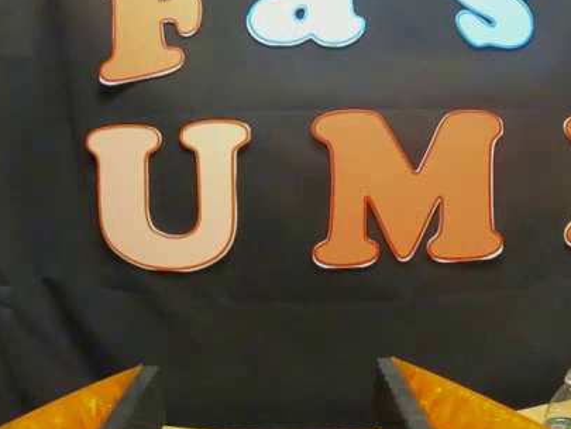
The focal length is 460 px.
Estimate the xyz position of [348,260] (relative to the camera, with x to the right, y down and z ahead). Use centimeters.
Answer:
(10.4, 8.6, 73.1)

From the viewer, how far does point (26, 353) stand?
2.467ft

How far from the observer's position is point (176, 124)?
74.3 centimetres

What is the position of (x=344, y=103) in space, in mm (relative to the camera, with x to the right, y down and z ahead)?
(101, -209, 729)

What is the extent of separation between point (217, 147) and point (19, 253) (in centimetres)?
45.4

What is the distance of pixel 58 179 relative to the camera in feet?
2.513

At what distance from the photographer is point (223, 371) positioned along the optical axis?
75.8 centimetres

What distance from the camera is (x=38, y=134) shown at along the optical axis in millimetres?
760

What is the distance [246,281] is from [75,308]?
339 mm

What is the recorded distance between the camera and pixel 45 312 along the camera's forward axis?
0.770m

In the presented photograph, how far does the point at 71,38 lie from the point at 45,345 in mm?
691

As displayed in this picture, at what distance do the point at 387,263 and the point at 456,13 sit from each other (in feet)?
1.749

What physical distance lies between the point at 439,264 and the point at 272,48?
51.1 centimetres

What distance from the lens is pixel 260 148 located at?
2.409ft

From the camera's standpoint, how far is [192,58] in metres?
0.739

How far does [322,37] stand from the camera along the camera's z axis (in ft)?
2.400

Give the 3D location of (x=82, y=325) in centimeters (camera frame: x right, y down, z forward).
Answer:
(-38.0, 24.9, 77.5)

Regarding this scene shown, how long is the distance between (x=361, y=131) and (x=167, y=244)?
1.282ft
